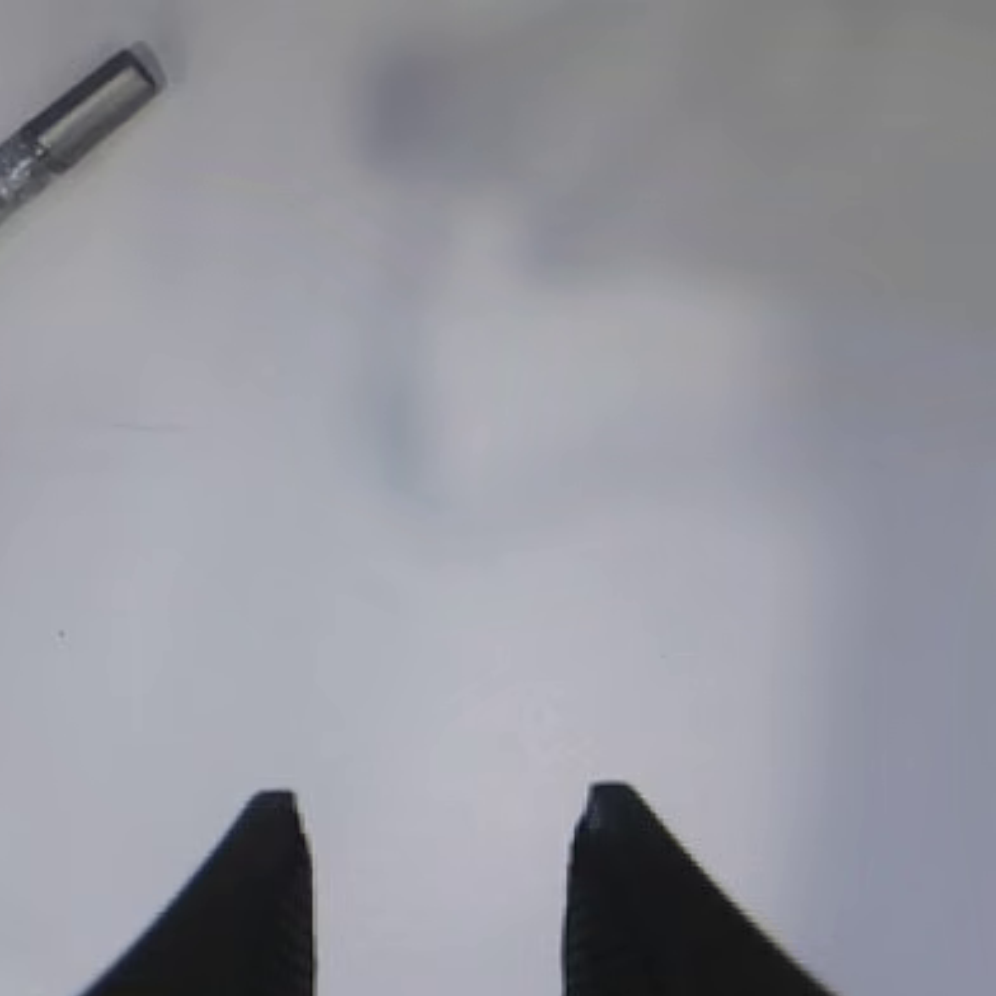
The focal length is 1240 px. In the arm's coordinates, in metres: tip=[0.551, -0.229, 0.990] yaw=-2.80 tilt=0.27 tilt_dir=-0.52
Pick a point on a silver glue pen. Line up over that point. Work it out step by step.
Silver glue pen: pixel (44, 151)
Going straight down, the gripper lands at: (555, 497)
Error right in the image ≈ -0.125 m
Error up in the image ≈ 0.082 m
Image right, in the arm's axes = (cos(yaw), sin(yaw)) = (cos(-2.80), sin(-2.80)) = (-0.942, -0.335)
Image up, in the arm's axes = (-sin(yaw), cos(yaw)) = (0.335, -0.942)
Move = error right × image right + error up × image up = -0.125 × (-0.942, -0.335) + 0.082 × (0.335, -0.942) = (0.145, -0.035) m
Target = tip + move = (0.551, -0.229) + (0.145, -0.035) = (0.696, -0.264) m
Distance to move = √(0.145² + (-0.035)²) = 0.149 m
Already lined up (within 0.02 m)? 0.149 ≥ 0.02, so no
